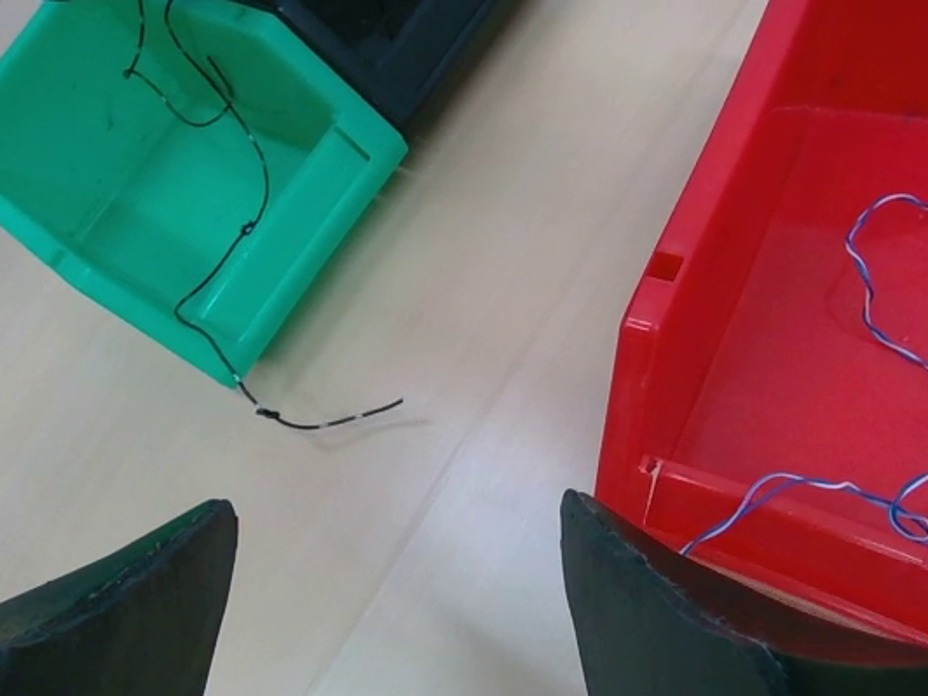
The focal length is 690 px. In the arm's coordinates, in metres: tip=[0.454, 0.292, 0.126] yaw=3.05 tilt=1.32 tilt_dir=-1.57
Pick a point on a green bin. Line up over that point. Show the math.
Green bin: pixel (131, 199)
Spot straight below the gripper: (506, 589)
Offset right in the picture ~ -0.185 m
Offset up in the picture ~ 0.214 m
Picture right, in the arm's axes = (cos(yaw), sin(yaw)) = (cos(3.05), sin(3.05)) = (-0.996, 0.091)
Picture up, in the arm's axes = (-sin(yaw), cos(yaw)) = (-0.091, -0.996)
Move = offset right * picture right + offset up * picture up = -0.185 * (-0.996, 0.091) + 0.214 * (-0.091, -0.996) = (0.165, -0.230) m
Goal = tip + move = (0.454, 0.292) + (0.165, -0.230) = (0.619, 0.062) m
Length of the move = sqrt(0.165**2 + (-0.230)**2) = 0.283 m
Lined up before the move (within 0.02 m)? 0.283 >= 0.02, so no
